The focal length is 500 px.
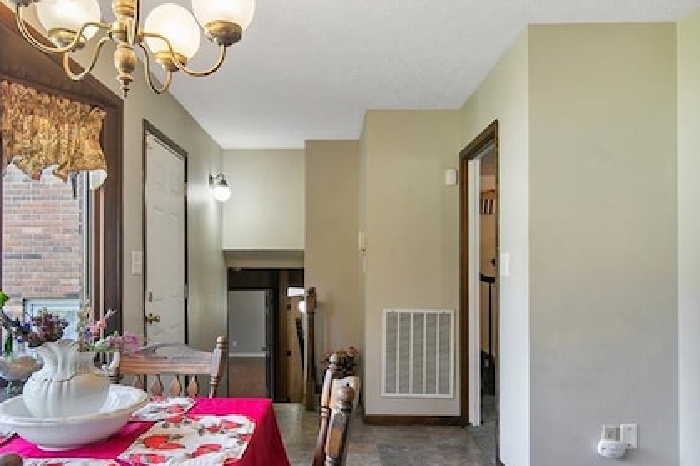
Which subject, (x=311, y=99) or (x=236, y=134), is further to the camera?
(x=236, y=134)

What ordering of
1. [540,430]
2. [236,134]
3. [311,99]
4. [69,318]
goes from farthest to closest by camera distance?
[236,134]
[311,99]
[540,430]
[69,318]

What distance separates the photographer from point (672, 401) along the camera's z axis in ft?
8.31

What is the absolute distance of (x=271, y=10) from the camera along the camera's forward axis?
2361 mm

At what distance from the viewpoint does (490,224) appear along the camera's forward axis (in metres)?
5.63

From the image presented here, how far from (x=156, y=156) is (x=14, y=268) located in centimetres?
130

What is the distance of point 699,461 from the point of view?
240 centimetres

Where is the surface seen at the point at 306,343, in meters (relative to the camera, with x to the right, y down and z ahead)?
(-0.41, 1.01, 4.47)

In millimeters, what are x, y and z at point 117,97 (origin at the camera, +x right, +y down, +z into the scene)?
(-1253, -724, 2610)

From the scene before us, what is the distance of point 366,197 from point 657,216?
6.46 ft

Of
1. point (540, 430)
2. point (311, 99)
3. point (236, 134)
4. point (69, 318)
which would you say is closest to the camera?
point (69, 318)

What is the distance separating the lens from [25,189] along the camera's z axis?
2.23 meters

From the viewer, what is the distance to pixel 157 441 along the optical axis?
1250mm

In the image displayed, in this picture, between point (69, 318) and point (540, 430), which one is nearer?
point (69, 318)

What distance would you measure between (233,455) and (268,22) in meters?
2.05

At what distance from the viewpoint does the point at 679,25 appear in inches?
104

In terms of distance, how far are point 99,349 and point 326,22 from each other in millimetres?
1904

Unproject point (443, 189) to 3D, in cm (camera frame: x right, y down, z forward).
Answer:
(71, -33, 390)

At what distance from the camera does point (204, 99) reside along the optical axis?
11.9 feet

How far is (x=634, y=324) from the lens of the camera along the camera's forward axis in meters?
2.54

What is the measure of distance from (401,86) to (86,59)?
1.94 meters

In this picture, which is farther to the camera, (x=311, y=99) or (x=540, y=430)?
(x=311, y=99)

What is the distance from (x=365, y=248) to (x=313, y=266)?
36.1 inches
